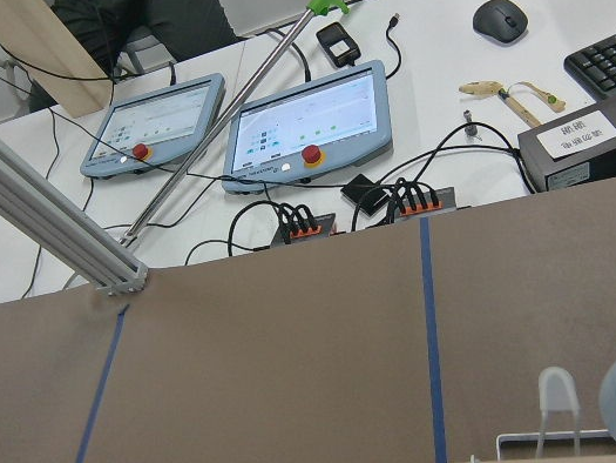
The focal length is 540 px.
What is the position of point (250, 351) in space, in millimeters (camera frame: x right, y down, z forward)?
(-63, 132, 601)

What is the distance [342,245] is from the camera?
0.64m

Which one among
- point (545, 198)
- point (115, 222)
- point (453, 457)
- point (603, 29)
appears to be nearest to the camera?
point (453, 457)

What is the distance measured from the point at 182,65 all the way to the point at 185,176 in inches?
15.26

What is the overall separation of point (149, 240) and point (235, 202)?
16.8 centimetres

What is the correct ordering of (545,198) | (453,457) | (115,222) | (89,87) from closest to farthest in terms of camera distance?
(453,457) → (545,198) → (115,222) → (89,87)

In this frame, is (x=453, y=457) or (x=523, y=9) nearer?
(x=453, y=457)

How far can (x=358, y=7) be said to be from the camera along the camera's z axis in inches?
44.13

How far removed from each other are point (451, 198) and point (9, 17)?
1.00 metres

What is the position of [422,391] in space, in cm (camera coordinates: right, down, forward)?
(10.6, 14.7, 49.8)

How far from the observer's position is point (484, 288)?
0.53 meters

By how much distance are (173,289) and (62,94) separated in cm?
79.7

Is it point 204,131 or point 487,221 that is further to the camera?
point 204,131

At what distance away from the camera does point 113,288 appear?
0.72 meters

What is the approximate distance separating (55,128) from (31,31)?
25.0 centimetres

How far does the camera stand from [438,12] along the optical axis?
1003 mm

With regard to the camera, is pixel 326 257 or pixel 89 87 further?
pixel 89 87

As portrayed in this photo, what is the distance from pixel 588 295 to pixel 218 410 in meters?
0.38

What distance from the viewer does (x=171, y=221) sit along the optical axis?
95.7 centimetres

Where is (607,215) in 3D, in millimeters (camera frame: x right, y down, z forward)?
(294, -15, 519)

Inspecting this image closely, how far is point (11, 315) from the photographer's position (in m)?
0.81

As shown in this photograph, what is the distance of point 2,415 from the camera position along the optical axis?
0.70 metres

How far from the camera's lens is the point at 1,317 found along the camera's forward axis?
2.669 feet
